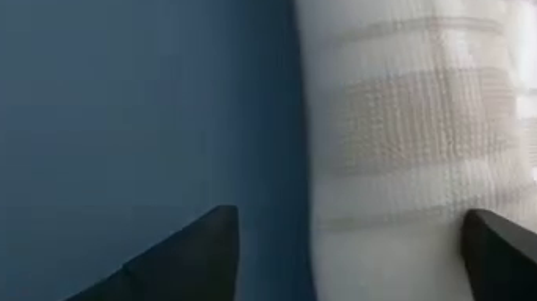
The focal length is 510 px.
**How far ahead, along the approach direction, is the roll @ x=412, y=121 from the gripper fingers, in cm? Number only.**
1.1

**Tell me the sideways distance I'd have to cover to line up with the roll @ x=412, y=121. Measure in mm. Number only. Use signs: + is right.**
12

